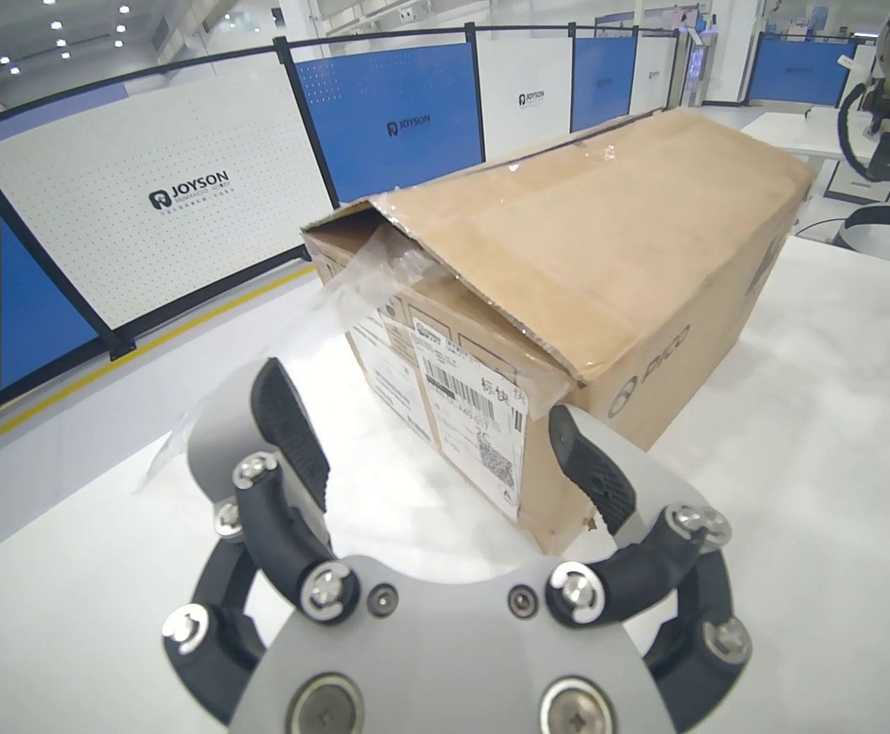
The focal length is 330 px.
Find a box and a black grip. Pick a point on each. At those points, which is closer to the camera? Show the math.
Box: pixel (594, 271), depth ≈ 11.5 cm
Black grip: pixel (585, 465), depth ≈ 9.5 cm
Compare the depths: 9.5 < 11.5
Closer to the camera: black grip
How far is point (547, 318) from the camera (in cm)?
10.3
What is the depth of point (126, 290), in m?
1.701
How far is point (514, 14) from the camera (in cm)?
500.3
